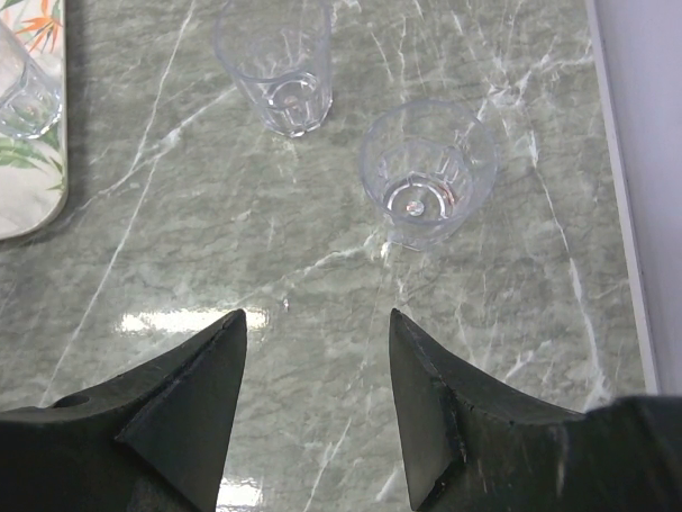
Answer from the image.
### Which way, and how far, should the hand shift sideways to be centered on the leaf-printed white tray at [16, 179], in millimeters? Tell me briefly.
Close to 283mm left.

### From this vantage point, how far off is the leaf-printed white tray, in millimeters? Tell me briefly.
397mm or so.

